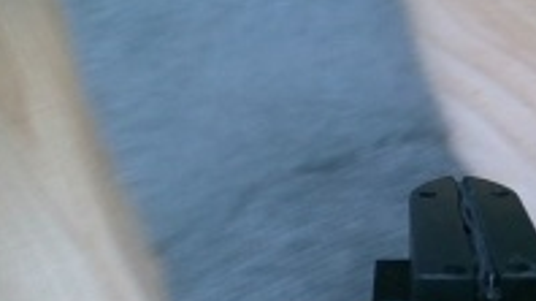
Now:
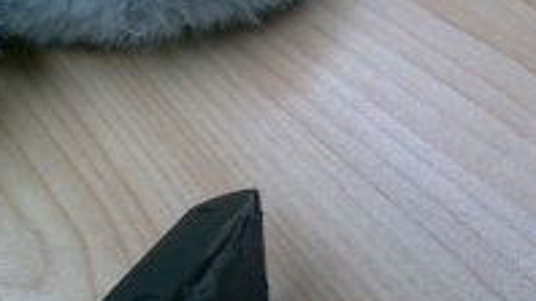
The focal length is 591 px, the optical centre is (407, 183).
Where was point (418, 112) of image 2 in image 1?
hidden
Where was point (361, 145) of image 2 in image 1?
out of view
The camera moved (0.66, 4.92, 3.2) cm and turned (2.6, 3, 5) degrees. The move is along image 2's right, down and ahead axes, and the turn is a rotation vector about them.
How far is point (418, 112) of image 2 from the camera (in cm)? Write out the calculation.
Match in image 1: hidden, so can't triangulate
Estimated depth ≈ 12.7 cm
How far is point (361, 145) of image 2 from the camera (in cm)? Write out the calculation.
Match in image 1: out of view, so can't triangulate
Estimated depth ≈ 12.2 cm
